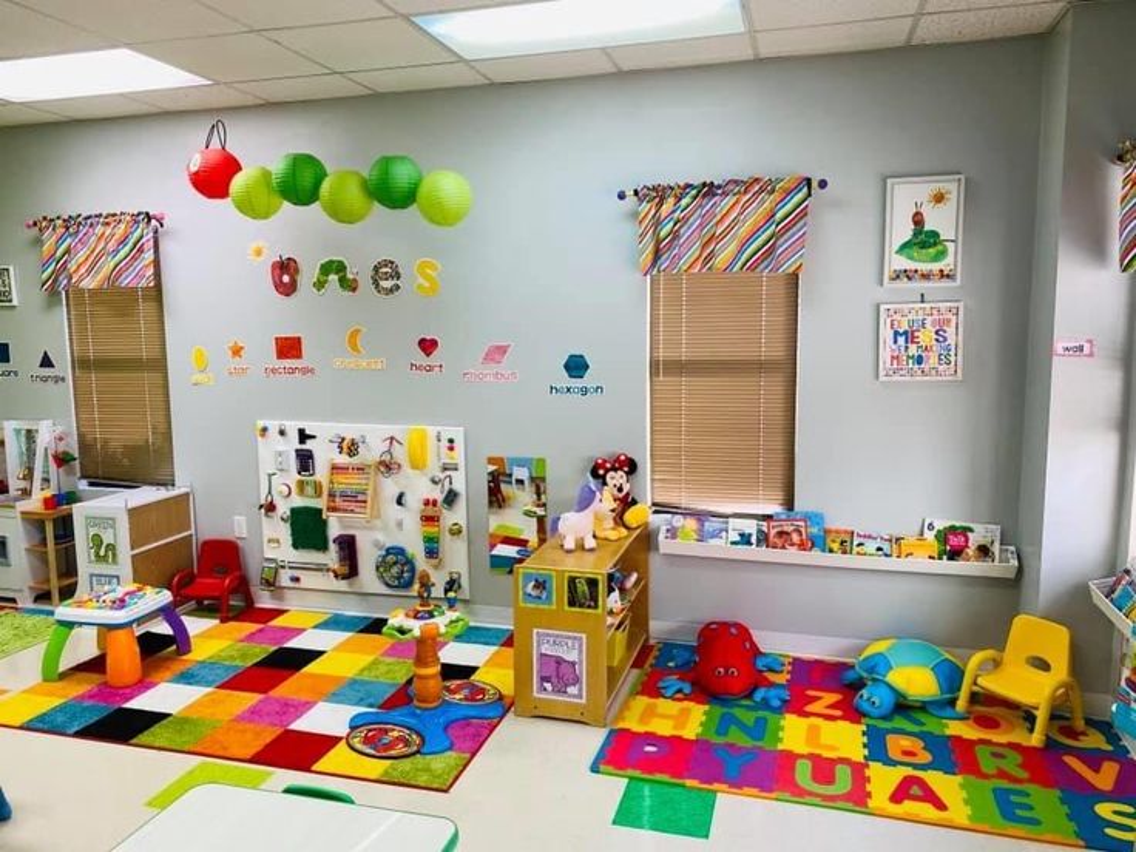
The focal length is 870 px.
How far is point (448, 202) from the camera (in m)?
3.654
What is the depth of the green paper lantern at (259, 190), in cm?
372.1
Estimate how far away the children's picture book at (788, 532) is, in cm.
396.7
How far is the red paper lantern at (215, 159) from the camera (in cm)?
383.0
